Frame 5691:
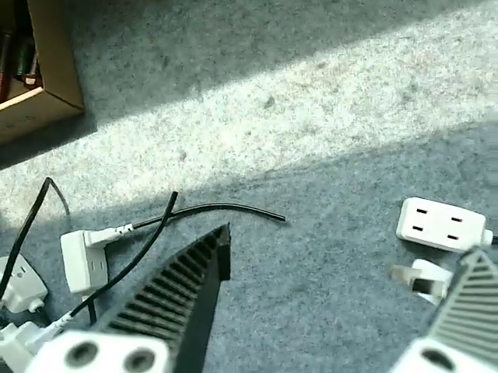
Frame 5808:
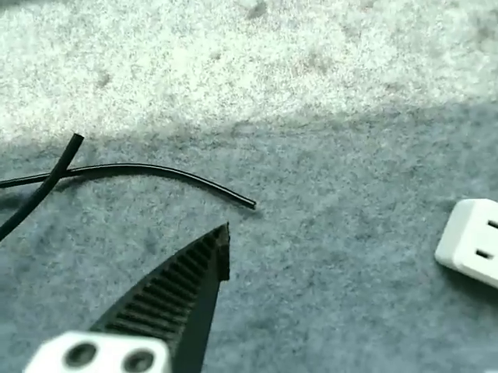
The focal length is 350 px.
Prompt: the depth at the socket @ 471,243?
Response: The depth is 13.2 centimetres.

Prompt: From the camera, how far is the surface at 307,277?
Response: The camera is 15.6 centimetres from the surface at 307,277.

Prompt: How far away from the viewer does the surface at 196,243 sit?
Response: Its depth is about 11.8 centimetres.

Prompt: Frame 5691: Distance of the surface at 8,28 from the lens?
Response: Approximately 34.8 centimetres.

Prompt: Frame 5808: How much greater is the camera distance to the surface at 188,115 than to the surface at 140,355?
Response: Around 9.9 centimetres, I think.

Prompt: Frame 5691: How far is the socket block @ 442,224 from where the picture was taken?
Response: 23.0 centimetres, roughly.

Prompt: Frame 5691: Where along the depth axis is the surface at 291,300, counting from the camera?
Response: It's 26.2 centimetres away.

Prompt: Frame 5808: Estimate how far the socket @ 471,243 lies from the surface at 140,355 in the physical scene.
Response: I'd say 12.2 centimetres.

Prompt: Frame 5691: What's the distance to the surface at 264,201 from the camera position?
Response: About 27.6 centimetres.

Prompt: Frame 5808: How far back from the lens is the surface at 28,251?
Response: I'd say 17.6 centimetres.

